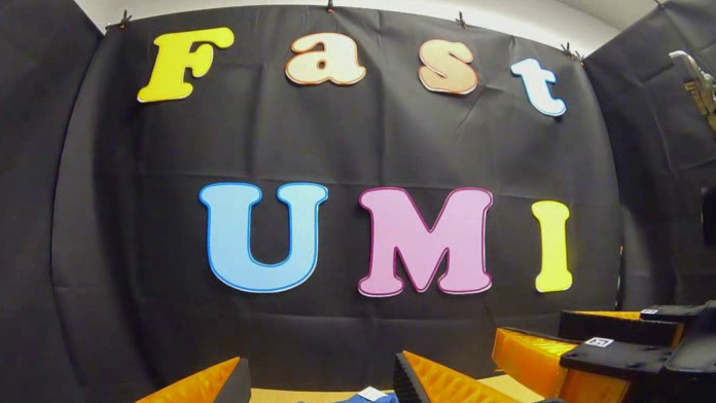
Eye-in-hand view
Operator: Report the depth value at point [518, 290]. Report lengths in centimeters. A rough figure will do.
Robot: 82 cm
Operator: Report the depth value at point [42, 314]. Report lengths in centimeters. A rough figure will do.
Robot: 50 cm
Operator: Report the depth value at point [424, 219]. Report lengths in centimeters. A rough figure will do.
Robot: 84 cm
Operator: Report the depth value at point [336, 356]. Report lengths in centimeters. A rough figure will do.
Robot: 77 cm
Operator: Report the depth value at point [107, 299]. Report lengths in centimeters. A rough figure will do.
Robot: 67 cm
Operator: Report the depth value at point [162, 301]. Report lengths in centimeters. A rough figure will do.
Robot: 74 cm
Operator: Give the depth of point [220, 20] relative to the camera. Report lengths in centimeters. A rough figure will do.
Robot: 89 cm
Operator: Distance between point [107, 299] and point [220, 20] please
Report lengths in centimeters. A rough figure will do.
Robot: 107 cm
